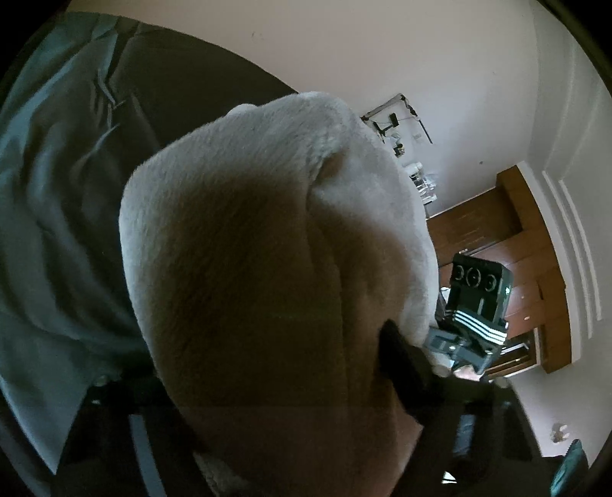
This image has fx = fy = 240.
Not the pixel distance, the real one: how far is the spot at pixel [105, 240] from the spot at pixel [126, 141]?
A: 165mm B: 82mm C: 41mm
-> B
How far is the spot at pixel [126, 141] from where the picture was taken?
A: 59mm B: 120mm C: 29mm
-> B
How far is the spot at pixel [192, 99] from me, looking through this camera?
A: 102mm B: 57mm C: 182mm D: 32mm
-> C
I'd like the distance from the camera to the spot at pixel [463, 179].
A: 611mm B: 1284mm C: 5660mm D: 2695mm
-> D
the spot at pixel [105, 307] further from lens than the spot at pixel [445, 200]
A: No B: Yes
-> A
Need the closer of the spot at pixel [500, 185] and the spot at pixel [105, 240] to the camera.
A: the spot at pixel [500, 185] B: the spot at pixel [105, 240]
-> B
